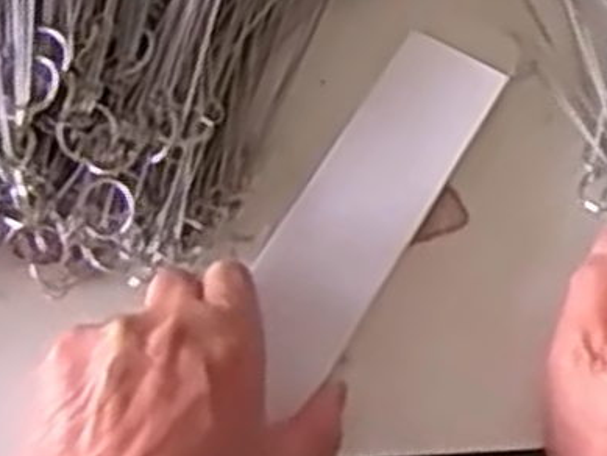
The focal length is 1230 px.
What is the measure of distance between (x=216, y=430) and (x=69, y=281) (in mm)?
125

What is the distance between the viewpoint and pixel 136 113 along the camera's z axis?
511mm

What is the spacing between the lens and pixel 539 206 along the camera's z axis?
565 mm

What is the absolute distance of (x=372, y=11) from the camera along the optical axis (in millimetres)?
584

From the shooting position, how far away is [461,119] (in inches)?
21.52

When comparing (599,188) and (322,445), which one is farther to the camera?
(599,188)

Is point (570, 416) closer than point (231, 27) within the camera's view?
Yes

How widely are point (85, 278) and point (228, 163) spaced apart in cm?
8.0

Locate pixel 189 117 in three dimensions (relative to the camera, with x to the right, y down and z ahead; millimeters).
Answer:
(-48, -46, 514)

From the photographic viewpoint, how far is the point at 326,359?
50.8cm

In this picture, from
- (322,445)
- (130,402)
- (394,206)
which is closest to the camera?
(130,402)

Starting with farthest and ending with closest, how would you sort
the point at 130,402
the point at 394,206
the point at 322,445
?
the point at 394,206 → the point at 322,445 → the point at 130,402

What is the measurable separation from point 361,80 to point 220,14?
0.079m

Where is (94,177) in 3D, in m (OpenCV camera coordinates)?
(-0.087, -0.021, 0.509)

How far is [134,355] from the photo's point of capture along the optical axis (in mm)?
440

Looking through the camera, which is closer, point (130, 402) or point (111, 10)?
point (130, 402)

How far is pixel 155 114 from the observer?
51.4cm

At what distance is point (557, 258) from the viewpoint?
0.542 metres

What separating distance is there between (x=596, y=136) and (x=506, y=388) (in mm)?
122

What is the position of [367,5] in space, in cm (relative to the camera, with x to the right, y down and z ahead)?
(3.0, -10.6, 58.4)

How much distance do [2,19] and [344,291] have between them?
18.0 cm

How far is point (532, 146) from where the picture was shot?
1.897 feet

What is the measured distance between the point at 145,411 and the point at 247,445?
0.039 meters
